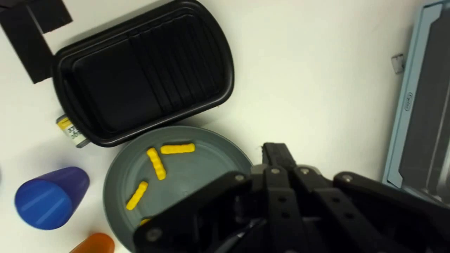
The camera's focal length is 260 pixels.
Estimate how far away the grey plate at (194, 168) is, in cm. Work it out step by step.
True size ≈ 22.6 cm
Edge pixels: (106, 213), (222, 136)
Apparent size = √((222 - 106)² + (213 - 136)²) = 139 px
Distance from the camera = focal length × true size / apparent size = 260 × 22.6 / 139 = 42.3 cm
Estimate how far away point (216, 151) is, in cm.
42.1
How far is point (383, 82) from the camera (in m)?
0.411
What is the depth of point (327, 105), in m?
0.417
